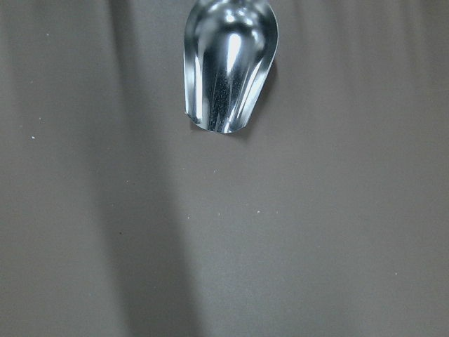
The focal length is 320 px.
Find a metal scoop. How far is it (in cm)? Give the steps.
Position in the image: (231, 34)
Opposite edges: (184, 66), (270, 66)
Size in pixels = 270 − 184 = 86 px
Actual size ≈ 9.1 cm
Distance from the camera = focal length × actual size / size in pixels = 320 × 9.1 / 86 = 33.9 cm
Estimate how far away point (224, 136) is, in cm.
37.1
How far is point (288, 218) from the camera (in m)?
0.38
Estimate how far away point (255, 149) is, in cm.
37.2
